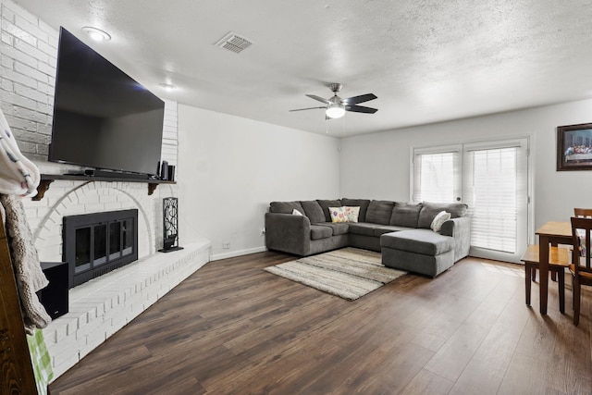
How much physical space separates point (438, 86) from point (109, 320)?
13.6 ft

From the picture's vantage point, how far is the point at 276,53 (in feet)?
8.53

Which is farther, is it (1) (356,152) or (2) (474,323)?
(1) (356,152)

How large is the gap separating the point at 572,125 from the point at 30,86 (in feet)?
20.3

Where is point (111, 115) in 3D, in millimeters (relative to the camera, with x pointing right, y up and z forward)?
(-1637, 730, 2479)

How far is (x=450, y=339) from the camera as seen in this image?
2.18 meters

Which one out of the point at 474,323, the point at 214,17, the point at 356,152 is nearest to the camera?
the point at 214,17

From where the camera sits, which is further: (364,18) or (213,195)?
(213,195)

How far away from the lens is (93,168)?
2.42 meters

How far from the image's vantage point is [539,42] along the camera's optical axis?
238 centimetres

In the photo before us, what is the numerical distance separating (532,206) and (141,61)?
557 centimetres

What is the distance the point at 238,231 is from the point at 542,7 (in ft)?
14.7

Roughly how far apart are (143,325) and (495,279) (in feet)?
13.3

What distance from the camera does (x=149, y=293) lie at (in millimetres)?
2744

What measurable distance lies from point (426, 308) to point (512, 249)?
9.17 ft

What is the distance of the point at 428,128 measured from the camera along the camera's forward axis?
543cm

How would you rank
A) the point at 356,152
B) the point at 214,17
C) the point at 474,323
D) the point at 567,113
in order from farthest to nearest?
the point at 356,152
the point at 567,113
the point at 474,323
the point at 214,17

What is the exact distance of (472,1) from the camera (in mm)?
1868

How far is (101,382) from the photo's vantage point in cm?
168

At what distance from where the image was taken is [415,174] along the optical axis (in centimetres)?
564

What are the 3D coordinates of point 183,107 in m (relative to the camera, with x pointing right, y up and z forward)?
(-1.69, 1.35, 4.19)

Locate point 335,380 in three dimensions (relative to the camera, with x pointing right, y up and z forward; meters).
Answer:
(0.24, -1.12, 1.71)

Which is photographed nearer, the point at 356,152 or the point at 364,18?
the point at 364,18
